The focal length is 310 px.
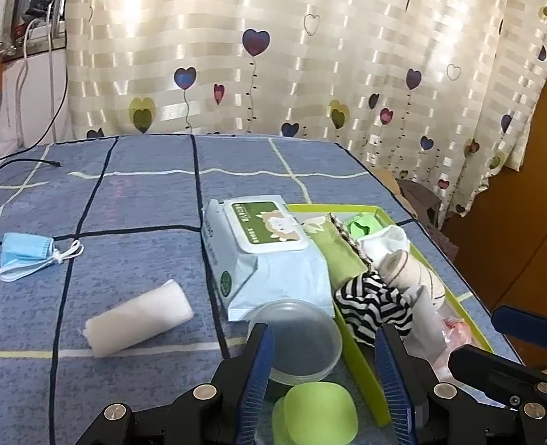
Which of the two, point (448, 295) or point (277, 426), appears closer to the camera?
point (277, 426)

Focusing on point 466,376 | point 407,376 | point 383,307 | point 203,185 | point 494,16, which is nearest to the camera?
point 407,376

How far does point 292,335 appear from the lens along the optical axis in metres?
0.22

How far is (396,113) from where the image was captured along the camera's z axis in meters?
0.82

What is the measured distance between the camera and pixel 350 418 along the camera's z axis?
16.3 cm

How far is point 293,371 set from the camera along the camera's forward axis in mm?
191

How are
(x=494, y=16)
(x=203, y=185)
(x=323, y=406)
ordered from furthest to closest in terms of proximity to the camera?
(x=494, y=16) > (x=203, y=185) > (x=323, y=406)

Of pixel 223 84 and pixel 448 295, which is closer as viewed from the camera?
pixel 448 295

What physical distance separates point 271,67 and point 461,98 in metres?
0.57

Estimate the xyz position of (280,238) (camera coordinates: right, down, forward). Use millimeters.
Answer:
(6, 14, 278)

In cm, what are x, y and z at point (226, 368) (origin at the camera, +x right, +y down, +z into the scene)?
(-1.6, 4.6, 9.0)

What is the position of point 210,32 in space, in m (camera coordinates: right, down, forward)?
(-0.143, -0.392, 0.544)

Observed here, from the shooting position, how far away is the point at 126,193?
0.42 m

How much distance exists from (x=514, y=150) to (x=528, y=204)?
0.624 feet

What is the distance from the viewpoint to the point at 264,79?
0.67 m

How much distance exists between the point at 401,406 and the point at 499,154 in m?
1.06

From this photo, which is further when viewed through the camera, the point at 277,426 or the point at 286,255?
the point at 286,255

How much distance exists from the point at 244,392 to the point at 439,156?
3.411 feet

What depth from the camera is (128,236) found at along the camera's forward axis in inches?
13.56

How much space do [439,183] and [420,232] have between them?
0.63m

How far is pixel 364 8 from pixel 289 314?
69.1 cm

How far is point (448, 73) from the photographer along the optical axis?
0.73 m

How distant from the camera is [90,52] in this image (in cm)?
46.8
